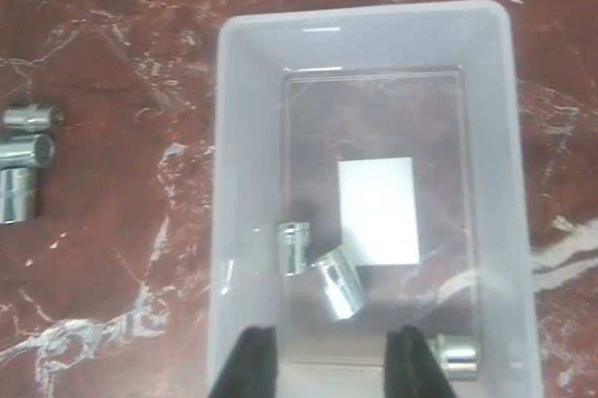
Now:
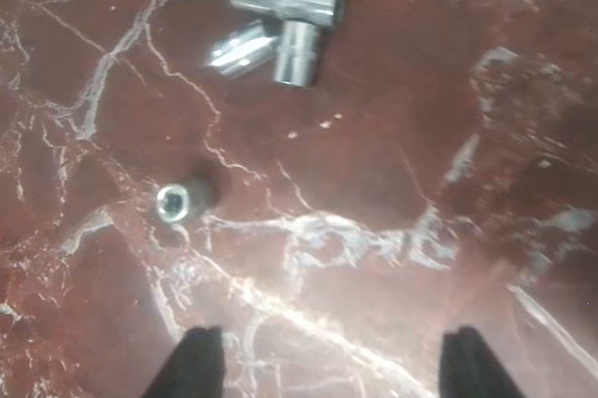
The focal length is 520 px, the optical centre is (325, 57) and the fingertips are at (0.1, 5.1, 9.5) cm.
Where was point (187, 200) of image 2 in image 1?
out of view
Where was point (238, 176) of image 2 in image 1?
out of view
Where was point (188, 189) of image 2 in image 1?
out of view
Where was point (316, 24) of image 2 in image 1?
[27, 167]
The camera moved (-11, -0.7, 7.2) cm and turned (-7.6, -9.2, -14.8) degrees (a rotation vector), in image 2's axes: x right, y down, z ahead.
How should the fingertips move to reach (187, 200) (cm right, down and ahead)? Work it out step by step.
Match in image 1: out of view, so can't triangulate
Depth by eye ≈ 21.5 cm
Right of the camera ≈ -5.7 cm
Down from the camera ≈ 5.5 cm
Offset = (right, down, depth) − fingertips = (-5.7, 5.5, 21.5) − (0.1, 5.1, 9.5) = (-5.8, 0.4, 12.0) cm
Is that point where the fingertips would close? no
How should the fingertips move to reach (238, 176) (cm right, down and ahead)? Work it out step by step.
Match in image 1: out of view, so can't triangulate
Depth by eye ≈ 23.3 cm
Right of the camera ≈ -3.9 cm
Down from the camera ≈ 5.0 cm
Offset = (right, down, depth) − fingertips = (-3.9, 5.0, 23.3) − (0.1, 5.1, 9.5) = (-4.0, -0.1, 13.8) cm
Is that point where the fingertips would close? no
